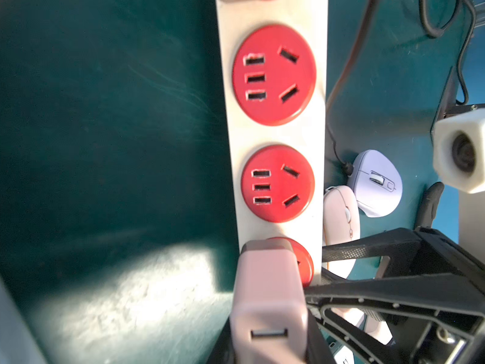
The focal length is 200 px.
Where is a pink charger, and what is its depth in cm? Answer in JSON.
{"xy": [269, 302], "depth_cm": 6.4}
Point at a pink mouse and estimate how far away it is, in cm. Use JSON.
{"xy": [340, 214], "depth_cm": 18.9}
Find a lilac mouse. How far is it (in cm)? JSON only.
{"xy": [375, 183], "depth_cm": 22.2}
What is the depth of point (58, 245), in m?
0.083
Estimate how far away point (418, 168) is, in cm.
39.1
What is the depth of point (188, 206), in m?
0.115
